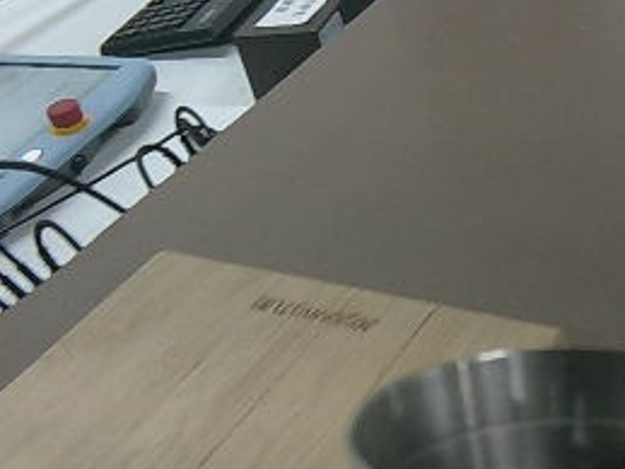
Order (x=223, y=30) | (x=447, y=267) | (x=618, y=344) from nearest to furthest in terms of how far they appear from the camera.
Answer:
(x=618, y=344)
(x=447, y=267)
(x=223, y=30)

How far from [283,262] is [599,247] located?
0.554 ft

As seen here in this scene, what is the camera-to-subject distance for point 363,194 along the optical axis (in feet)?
2.11

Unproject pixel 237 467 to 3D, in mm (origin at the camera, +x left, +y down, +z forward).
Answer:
(29, 93, 460)

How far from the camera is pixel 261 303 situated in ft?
1.81

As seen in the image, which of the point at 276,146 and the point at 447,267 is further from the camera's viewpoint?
the point at 276,146

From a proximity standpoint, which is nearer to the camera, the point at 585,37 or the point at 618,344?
the point at 618,344

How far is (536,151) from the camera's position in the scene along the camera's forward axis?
63.4cm

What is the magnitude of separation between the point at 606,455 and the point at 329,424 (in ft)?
1.13

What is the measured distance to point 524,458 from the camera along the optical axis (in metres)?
0.13

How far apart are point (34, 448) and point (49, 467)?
1.7 cm

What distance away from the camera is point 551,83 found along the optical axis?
27.37 inches

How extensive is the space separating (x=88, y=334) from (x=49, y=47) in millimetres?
743

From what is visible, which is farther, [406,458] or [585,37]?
[585,37]

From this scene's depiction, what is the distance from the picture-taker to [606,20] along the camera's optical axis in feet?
2.46

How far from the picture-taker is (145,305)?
1.895ft

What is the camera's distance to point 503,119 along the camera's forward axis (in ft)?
2.21

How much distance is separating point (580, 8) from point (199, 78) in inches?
17.04

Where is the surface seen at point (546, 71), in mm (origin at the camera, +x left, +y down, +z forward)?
(-150, -105, 709)

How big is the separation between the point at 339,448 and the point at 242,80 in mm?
663

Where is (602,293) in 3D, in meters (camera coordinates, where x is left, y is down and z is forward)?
(-0.135, 0.028, 0.512)

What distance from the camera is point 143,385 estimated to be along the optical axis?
523 millimetres

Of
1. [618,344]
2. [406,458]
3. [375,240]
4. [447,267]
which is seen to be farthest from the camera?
[375,240]
